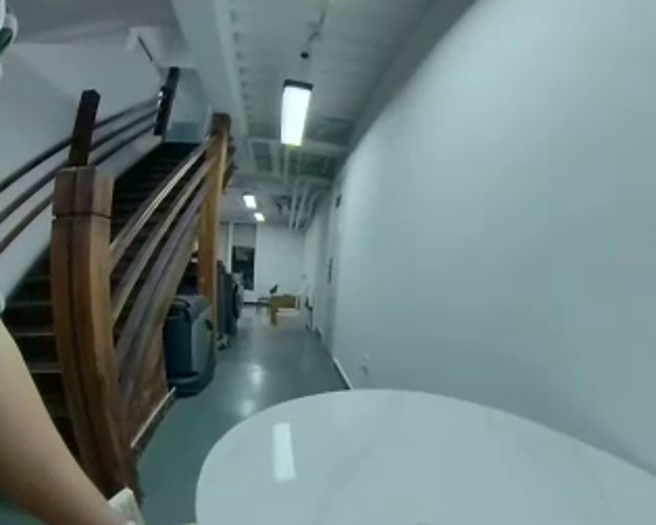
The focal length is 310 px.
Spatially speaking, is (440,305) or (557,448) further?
(440,305)

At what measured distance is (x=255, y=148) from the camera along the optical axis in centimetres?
409.5

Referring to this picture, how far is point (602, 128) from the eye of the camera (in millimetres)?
499

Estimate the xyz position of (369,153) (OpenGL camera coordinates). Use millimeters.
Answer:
(303, 880, -2610)

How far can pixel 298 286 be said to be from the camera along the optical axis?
5035 mm

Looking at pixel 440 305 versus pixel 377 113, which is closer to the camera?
pixel 440 305

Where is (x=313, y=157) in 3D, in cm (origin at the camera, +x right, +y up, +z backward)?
(-20.5, 131.8, -419.9)

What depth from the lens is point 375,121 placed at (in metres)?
2.547

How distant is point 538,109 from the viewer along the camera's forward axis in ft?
2.324

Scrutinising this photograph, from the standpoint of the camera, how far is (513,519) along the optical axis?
213mm

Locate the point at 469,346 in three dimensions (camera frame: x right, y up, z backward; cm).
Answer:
(41.9, -23.8, -85.3)

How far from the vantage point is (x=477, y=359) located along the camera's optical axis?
0.800 m

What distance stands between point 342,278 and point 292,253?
204.2cm

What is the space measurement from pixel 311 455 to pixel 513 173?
83.3 cm

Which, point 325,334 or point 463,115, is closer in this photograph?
point 463,115

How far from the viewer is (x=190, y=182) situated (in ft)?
8.307

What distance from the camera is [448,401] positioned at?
1.863 feet

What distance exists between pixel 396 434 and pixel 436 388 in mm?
673

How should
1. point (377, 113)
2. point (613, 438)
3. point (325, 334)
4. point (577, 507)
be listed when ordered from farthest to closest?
1. point (325, 334)
2. point (377, 113)
3. point (613, 438)
4. point (577, 507)

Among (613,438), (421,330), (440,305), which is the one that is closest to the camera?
(613,438)

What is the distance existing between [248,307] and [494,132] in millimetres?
4398

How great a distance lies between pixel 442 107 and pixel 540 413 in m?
1.283

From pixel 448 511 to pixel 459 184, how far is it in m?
1.052
